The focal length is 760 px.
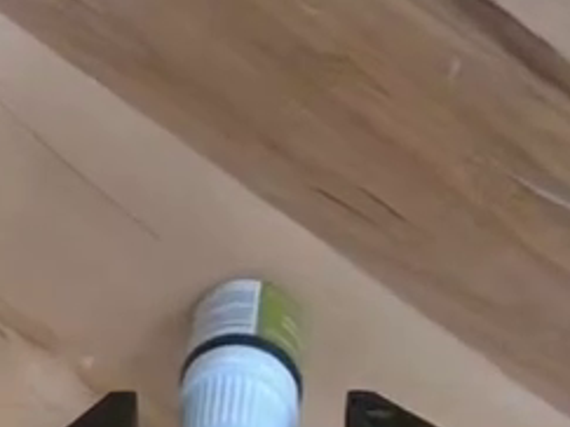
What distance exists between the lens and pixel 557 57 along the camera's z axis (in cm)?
12.1

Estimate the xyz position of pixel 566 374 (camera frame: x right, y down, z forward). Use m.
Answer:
(0.048, 0.028, 0.138)

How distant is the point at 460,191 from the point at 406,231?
1.0cm

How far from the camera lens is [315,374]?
0.138 metres

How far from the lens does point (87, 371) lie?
0.139 metres

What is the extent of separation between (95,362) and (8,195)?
3.5cm

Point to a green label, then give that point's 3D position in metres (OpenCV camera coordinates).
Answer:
[282, 320], at (-0.001, 0.018, 0.128)

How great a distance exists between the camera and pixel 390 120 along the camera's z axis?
0.124 metres

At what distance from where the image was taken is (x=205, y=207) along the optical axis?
0.128m

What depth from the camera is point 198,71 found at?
0.121 meters

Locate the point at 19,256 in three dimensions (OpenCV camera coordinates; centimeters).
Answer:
(-4.8, 0.8, 13.1)

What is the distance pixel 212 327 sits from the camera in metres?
0.123

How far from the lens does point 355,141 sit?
12.5 cm

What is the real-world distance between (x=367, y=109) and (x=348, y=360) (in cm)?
4.5

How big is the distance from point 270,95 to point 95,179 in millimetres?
32
